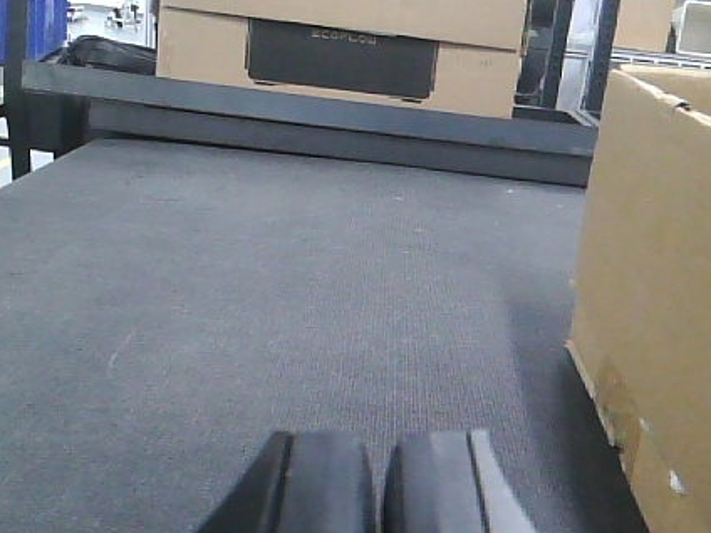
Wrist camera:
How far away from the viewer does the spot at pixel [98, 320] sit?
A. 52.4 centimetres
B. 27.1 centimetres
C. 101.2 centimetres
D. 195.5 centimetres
A

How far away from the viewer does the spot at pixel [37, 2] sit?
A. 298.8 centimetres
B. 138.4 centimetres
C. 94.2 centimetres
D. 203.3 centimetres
B

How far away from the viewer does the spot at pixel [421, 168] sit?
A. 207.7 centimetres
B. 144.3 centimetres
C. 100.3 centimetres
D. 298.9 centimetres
C

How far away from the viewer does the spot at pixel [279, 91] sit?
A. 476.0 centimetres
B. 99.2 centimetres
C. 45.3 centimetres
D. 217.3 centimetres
B

